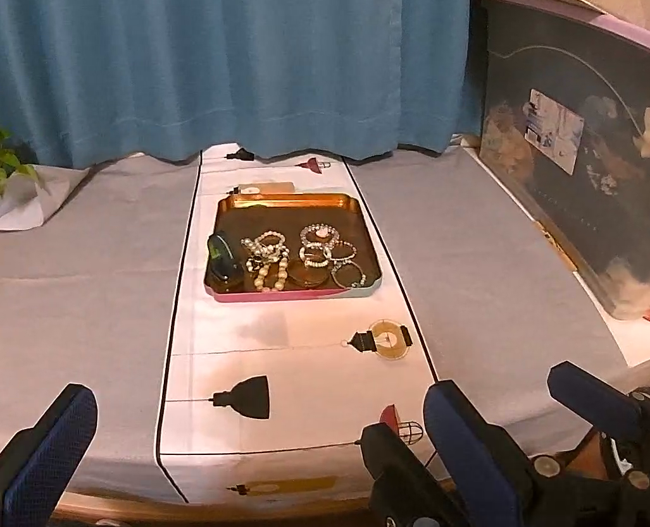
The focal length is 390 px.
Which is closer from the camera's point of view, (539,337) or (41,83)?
(539,337)

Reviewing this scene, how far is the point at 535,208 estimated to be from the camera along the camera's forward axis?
0.722 metres

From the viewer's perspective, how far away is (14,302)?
18.99 inches

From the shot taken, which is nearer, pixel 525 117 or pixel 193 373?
pixel 193 373

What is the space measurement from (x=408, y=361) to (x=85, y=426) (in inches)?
16.42

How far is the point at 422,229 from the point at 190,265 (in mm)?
400

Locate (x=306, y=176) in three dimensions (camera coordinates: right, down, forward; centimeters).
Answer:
(-3.6, -18.3, 80.6)

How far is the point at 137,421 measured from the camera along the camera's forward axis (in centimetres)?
37.3

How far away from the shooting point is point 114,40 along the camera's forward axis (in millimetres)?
632

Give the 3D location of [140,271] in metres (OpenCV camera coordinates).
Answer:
(-0.287, 0.012, 0.559)

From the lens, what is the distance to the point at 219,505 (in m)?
0.450

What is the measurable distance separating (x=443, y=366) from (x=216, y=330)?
295 millimetres

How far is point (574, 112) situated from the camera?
53.8cm

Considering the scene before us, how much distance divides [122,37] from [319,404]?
2.560 feet

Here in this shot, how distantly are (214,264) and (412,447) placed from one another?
36.9cm

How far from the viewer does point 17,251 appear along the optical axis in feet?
1.894

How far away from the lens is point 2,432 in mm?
321

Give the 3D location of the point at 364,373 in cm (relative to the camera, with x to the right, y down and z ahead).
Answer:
(5.0, 13.0, 45.0)

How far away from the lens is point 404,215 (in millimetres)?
710

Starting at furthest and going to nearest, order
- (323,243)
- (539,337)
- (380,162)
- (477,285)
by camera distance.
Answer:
(380,162), (323,243), (477,285), (539,337)

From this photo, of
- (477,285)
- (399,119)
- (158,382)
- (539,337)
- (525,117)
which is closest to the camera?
(158,382)

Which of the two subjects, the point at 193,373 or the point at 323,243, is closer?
the point at 193,373

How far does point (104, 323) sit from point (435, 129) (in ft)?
2.577
